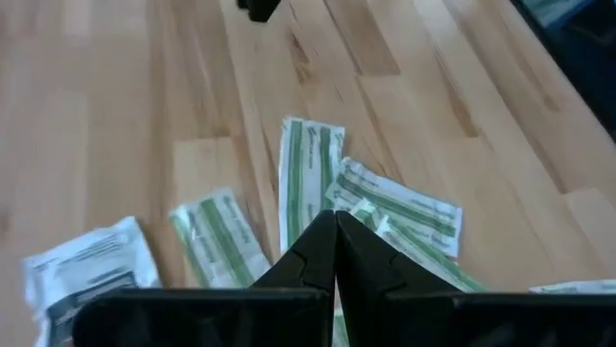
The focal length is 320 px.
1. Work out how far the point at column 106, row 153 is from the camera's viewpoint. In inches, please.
Maybe 6.9 in.
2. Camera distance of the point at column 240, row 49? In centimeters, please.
Depth: 23.3 cm.
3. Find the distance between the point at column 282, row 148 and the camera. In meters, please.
Depth: 0.200 m.
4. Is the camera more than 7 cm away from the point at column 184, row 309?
No
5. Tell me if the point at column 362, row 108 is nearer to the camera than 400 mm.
Yes
